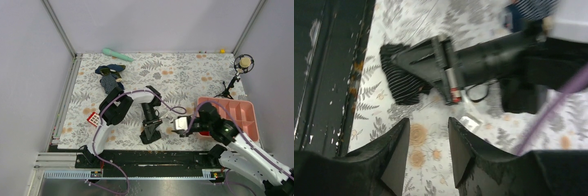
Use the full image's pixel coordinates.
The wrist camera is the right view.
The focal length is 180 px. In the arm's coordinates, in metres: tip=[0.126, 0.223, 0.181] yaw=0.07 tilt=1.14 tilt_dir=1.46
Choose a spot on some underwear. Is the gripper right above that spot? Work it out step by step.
Underwear: pixel (403, 87)
Where the gripper would land: (393, 131)
Error right in the picture ~ 0.008 m
Error up in the picture ~ 0.070 m
Picture right, in the arm's axes = (cos(yaw), sin(yaw)) = (cos(0.07), sin(0.07)) = (0.998, 0.070)
Picture up, in the arm's axes = (-sin(yaw), cos(yaw)) = (-0.070, 0.998)
Move = error right * picture right + error up * picture up = 0.008 * (0.998, 0.070) + 0.070 * (-0.070, 0.998) = (0.003, 0.070) m
Target = tip + move = (0.126, 0.223) + (0.003, 0.070) = (0.129, 0.293) m
Distance to move = sqrt(0.003**2 + 0.070**2) = 0.070 m
Lined up (within 0.02 m)? 0.070 >= 0.02, so no
